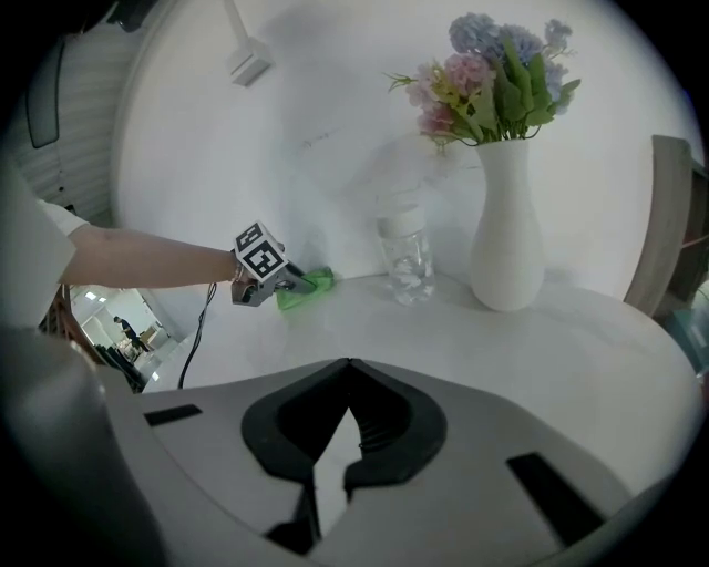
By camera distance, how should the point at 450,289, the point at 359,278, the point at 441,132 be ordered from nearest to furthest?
the point at 441,132
the point at 450,289
the point at 359,278

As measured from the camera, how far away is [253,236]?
256mm

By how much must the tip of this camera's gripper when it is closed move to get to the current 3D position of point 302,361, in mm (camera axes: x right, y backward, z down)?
(-68, -131, 76)

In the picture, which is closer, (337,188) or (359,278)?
(337,188)

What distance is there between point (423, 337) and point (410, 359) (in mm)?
37

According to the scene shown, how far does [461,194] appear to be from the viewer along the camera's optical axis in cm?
25.0

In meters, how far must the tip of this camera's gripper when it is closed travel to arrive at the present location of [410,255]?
0.16

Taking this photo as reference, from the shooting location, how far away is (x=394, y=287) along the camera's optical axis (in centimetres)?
26.2

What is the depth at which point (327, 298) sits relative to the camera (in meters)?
0.37

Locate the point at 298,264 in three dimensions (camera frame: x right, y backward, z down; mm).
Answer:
(-142, -436, -37)

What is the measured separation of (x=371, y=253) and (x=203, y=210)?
58.5cm

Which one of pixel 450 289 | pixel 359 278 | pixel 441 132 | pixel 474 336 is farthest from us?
pixel 359 278

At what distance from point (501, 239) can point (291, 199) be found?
385mm

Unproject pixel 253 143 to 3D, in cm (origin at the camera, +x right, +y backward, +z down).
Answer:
(-22.7, -29.2, -31.2)

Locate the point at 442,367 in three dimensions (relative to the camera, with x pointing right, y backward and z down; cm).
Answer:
(10.1, -16.0, 9.9)

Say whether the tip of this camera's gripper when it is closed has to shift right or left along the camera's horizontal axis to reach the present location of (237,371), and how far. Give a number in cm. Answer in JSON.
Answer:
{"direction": "left", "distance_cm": 20.8}

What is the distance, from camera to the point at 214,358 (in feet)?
1.03

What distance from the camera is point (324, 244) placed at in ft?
1.26

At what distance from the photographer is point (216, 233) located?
47.3 centimetres

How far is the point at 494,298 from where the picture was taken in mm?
175

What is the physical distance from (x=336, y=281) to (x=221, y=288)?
59.4 centimetres

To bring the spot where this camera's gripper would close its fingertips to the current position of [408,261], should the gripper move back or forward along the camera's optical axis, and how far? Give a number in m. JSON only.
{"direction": "forward", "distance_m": 0.111}

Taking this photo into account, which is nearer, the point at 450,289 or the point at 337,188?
the point at 450,289

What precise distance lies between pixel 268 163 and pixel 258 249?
22.4cm

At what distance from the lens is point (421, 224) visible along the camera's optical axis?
0.20 meters

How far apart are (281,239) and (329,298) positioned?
0.658ft

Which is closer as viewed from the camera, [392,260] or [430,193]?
[392,260]
